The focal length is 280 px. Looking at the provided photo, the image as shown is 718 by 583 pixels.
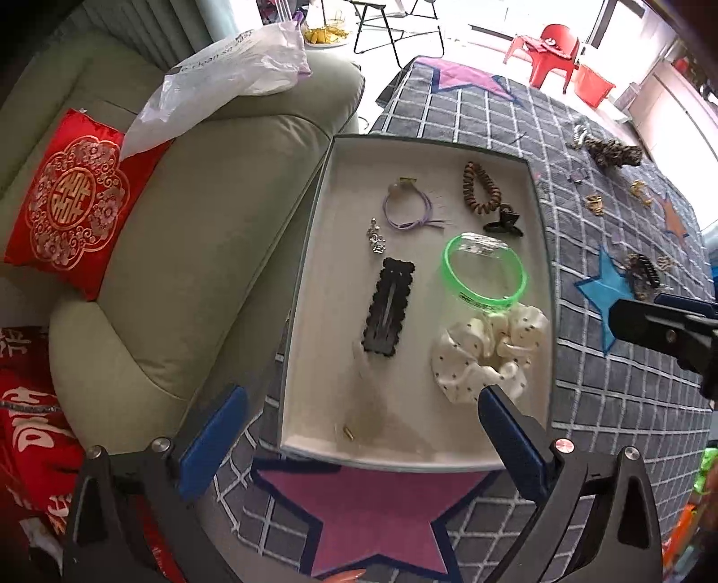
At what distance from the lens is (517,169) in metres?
0.237

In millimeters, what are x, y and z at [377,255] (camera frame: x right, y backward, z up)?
(14, -239, 44)

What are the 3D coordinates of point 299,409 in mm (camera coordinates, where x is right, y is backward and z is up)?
(-48, -197, -78)

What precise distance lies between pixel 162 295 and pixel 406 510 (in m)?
0.441

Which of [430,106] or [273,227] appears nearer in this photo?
[430,106]

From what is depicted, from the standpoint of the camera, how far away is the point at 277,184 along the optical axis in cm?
41.0

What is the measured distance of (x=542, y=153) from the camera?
271mm

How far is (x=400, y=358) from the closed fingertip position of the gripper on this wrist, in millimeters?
91

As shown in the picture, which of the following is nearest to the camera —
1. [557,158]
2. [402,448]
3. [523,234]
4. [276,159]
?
[402,448]

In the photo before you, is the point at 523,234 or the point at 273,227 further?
the point at 273,227

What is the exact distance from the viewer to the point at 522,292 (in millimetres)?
201

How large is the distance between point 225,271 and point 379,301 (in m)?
0.284

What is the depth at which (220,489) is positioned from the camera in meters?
0.234

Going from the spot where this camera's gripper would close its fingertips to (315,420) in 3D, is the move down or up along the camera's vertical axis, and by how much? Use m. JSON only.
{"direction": "down", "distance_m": 0.053}

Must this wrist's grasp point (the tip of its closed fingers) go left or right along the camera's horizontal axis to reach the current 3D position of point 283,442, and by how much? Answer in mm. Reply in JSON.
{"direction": "left", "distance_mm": 58}

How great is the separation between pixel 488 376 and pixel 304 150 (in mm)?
448

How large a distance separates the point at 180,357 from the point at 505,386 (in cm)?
42.1

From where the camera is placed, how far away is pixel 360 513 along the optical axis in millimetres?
189

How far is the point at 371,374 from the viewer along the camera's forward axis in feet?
0.700

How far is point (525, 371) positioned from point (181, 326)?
0.439 metres

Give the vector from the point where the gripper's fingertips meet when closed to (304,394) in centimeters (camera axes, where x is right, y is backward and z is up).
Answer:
(-4.4, -7.2, -3.3)

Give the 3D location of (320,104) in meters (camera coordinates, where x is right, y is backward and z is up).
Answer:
(-0.077, -0.415, 0.378)

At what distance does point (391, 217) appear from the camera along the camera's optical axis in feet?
0.813

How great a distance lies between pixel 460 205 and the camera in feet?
0.816

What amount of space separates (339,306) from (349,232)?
0.069m

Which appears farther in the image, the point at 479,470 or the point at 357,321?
the point at 357,321

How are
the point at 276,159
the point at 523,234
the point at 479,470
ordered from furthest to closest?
the point at 276,159, the point at 523,234, the point at 479,470
